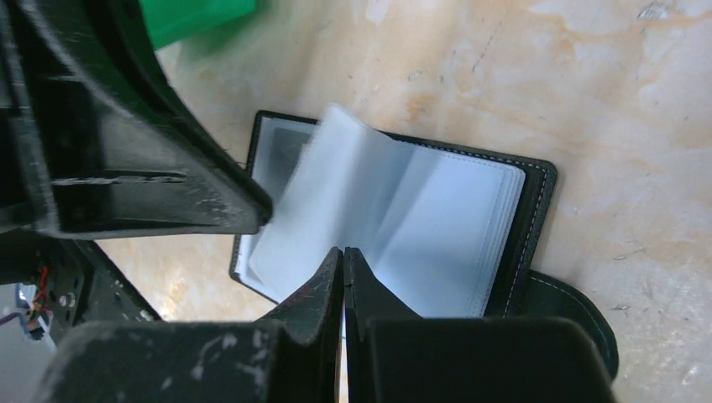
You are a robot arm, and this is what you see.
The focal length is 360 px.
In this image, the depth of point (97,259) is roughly 32 cm.
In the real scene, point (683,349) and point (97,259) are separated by 39 cm, point to point.
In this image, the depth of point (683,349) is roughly 12 cm.
